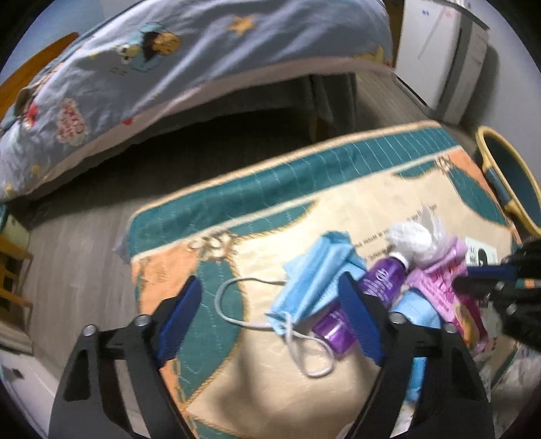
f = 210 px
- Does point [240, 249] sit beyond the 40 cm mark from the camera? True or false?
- false
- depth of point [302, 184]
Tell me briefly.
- Maybe 21.2 cm.
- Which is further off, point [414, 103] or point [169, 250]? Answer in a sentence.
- Point [414, 103] sits farther back.
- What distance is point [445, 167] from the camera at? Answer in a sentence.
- Its depth is about 21.2 cm.
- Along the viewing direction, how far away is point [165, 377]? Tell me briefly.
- Roughly 13.3 cm.
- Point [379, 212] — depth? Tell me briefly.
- Roughly 19.4 cm from the viewpoint.
